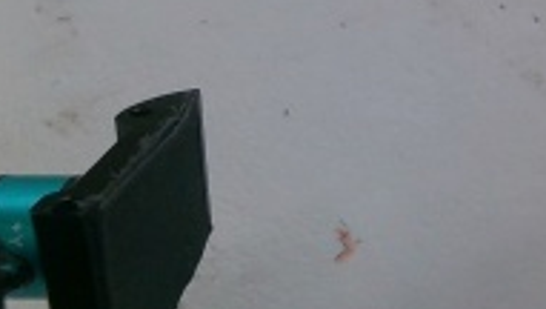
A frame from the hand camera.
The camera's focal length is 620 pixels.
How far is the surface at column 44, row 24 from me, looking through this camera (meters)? Approx. 0.259 m
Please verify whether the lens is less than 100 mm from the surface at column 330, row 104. No
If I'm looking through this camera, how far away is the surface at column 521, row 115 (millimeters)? Approx. 201 mm
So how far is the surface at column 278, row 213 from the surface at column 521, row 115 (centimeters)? Approx. 8.8 cm
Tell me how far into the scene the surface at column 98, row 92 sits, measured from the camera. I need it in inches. Approx. 9.1 in
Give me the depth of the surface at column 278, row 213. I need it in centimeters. Approx. 19.1 cm
